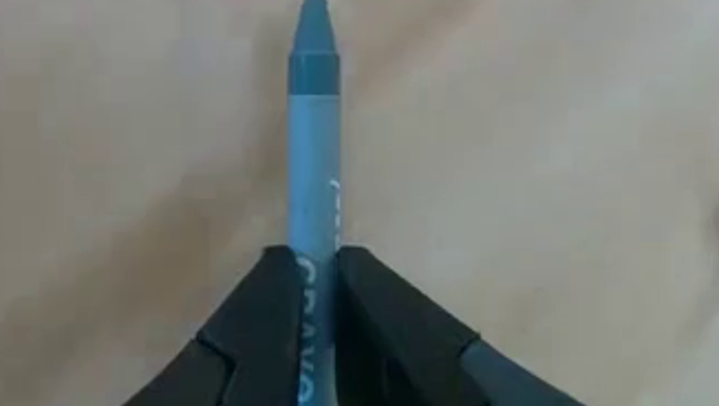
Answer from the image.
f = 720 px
How far are the spot at (378, 382) and the spot at (38, 49) from each other (cm)? No need to be exact. Just the number.
=> 6
How far from the camera would you say the grey-blue crayon at pixel (314, 135) is (cm)? No need to be exact. Just the number.
=> 11
So how far away from us is the spot at (237, 340) in this picture (cm)? No need to be exact. Just the number.
=> 7
Along the viewing direction, how far away is the spot at (550, 89) (cm)? No need to be exact. Just the number.
=> 14
Is the spot at (177, 87) further back in the scene than the spot at (534, 173)?
=> No
Camera-to-spot at (378, 382) range (cm)? No need to be exact. Just the number.
=> 8
Give me the depth of the spot at (250, 107). Report lengths in cm. No need to be exact. Just the number.
=> 11
Where along the depth axis is the spot at (38, 49), counting from the camera (cm)? No need to be exact. Just the number.
=> 9
